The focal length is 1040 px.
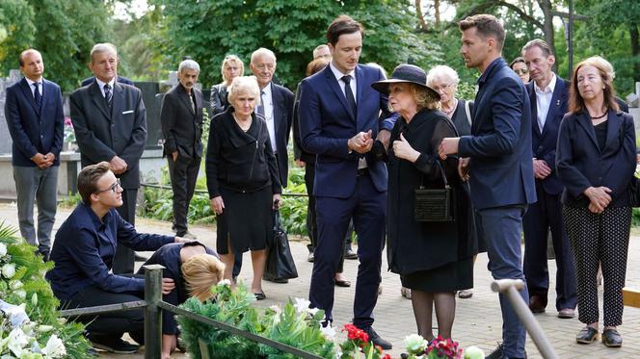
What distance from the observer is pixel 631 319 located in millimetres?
7832

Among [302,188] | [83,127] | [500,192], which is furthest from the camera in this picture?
[302,188]

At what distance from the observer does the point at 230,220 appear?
862cm

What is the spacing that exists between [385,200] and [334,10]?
80.0 ft

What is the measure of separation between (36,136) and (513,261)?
584 cm

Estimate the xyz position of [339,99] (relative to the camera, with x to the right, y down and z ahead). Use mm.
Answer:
(131, -531, 6918)

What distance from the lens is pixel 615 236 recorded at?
705cm

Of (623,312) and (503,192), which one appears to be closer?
(503,192)

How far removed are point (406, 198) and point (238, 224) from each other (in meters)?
2.60

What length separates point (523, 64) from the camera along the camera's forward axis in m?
9.81

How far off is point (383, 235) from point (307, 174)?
250cm

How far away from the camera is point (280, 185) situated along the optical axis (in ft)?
29.4

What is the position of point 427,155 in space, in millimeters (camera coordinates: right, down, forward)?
(639, -143, 6203)

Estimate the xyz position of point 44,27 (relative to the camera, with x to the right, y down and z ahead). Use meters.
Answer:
(-10.43, -5.77, 39.53)

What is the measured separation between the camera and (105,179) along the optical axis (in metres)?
6.88

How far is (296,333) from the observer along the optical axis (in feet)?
15.1

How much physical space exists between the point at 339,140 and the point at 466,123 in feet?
6.62

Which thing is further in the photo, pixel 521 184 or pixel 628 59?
pixel 628 59

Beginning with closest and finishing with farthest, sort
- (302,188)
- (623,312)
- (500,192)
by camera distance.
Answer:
(500,192) → (623,312) → (302,188)

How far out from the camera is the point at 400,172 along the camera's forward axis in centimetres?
636

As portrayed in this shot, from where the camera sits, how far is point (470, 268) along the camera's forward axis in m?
6.39

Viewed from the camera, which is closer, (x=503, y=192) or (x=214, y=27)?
(x=503, y=192)

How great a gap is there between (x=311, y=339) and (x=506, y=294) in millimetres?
2179
